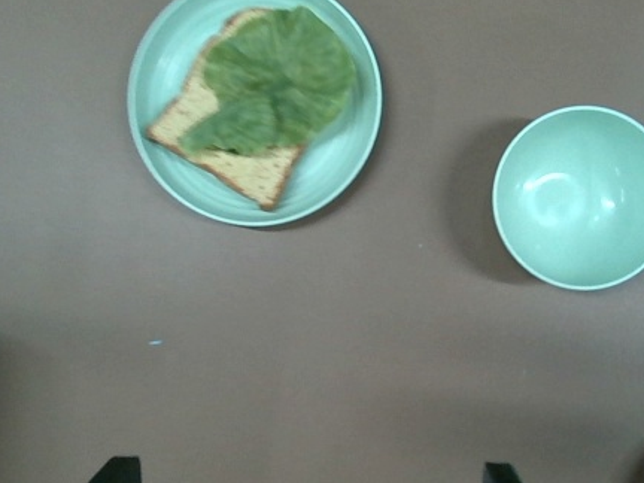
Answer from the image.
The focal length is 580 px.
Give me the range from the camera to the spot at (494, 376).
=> 46.3 cm
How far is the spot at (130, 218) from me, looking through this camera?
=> 48.8 cm
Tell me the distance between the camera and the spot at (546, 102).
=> 47.0 cm
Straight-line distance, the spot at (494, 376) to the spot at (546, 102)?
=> 22.9 cm
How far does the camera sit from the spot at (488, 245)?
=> 46.8 cm
